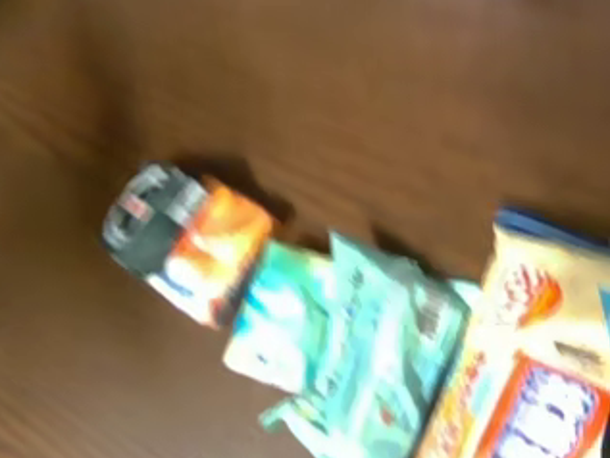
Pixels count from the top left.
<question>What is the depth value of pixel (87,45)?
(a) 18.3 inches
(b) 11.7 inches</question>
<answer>(a)</answer>
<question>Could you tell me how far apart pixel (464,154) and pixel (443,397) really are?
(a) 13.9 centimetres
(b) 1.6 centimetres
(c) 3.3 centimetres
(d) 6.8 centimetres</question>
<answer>(a)</answer>
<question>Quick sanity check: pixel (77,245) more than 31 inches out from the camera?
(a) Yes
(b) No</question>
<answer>(b)</answer>
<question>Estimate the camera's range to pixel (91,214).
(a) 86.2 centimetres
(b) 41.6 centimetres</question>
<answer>(b)</answer>
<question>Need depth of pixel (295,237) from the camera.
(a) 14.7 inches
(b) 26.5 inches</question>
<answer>(a)</answer>
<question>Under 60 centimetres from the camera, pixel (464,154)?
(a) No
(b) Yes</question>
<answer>(b)</answer>
